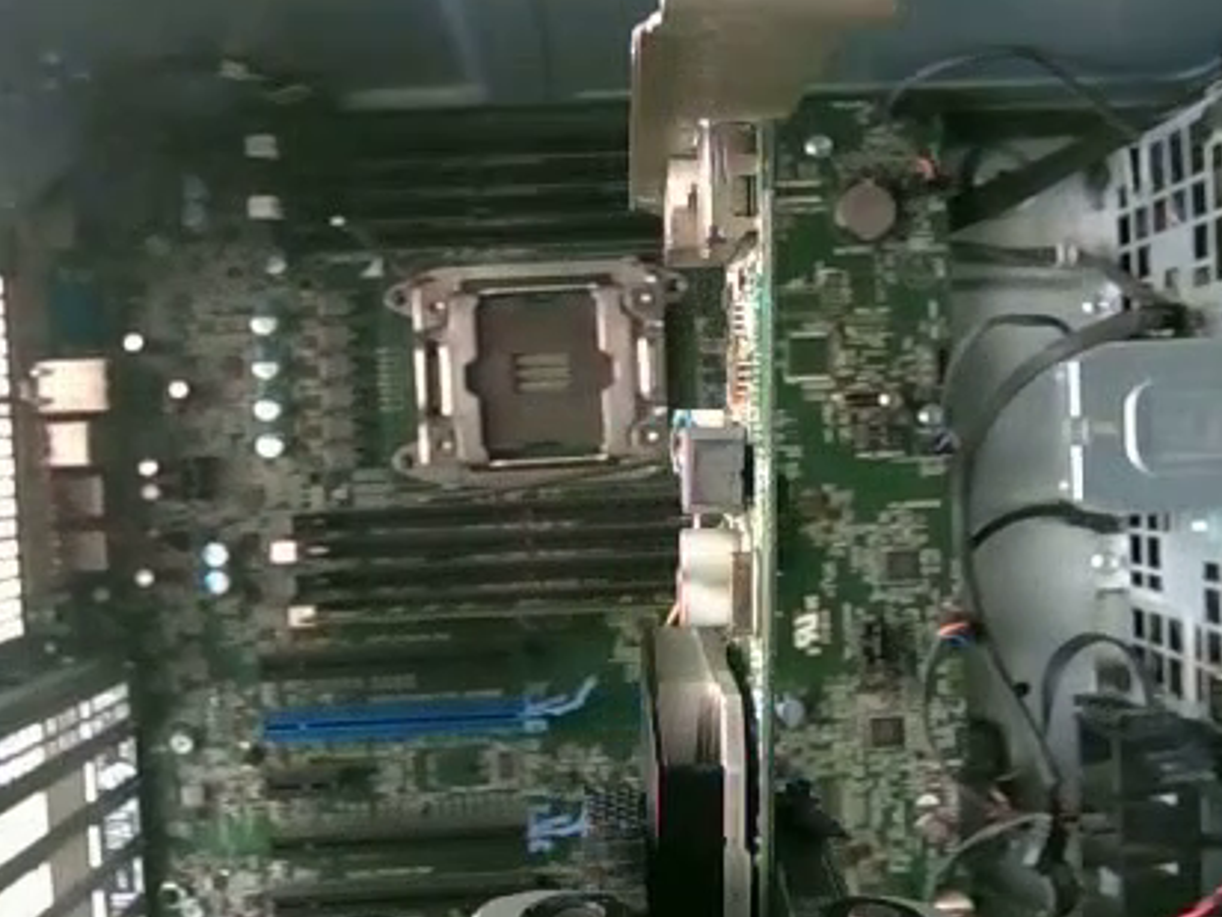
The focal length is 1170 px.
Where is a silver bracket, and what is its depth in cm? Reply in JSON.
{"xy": [1184, 425], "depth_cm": 32.8}
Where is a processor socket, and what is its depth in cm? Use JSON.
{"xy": [532, 354], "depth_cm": 40.0}
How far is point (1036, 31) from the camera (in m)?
0.348
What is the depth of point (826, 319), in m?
0.405
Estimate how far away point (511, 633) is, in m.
0.401
